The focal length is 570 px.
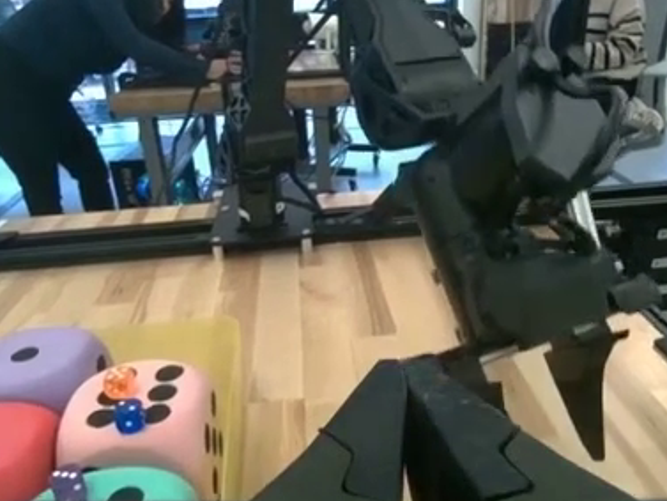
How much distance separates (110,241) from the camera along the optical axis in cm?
73.4

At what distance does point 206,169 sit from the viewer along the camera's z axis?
2892 mm

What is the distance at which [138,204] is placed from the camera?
247.1 centimetres

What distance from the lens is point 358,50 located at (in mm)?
377

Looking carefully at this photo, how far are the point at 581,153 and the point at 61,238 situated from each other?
0.674 m

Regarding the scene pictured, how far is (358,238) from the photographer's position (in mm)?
719

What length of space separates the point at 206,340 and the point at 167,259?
0.971 ft

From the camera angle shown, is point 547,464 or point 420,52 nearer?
point 547,464

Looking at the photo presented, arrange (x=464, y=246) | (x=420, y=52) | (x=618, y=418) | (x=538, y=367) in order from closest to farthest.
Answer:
1. (x=464, y=246)
2. (x=420, y=52)
3. (x=618, y=418)
4. (x=538, y=367)

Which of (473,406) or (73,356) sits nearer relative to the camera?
(473,406)

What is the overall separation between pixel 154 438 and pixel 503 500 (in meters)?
0.280

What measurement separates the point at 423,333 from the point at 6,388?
1.080ft

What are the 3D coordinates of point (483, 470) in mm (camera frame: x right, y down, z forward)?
(17, 25, 63)

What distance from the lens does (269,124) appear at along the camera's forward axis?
631 millimetres

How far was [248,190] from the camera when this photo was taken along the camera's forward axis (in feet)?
2.265

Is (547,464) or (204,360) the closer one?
(547,464)

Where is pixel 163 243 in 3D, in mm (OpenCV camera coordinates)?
(-208, -8, 715)

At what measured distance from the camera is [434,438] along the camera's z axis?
7.8 cm

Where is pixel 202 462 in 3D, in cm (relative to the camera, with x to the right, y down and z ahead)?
(-7.3, 11.8, 31.5)

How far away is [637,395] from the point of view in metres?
0.422

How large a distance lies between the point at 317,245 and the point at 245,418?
318 mm

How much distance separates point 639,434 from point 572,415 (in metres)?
0.076

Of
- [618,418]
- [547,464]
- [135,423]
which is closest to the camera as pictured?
[547,464]
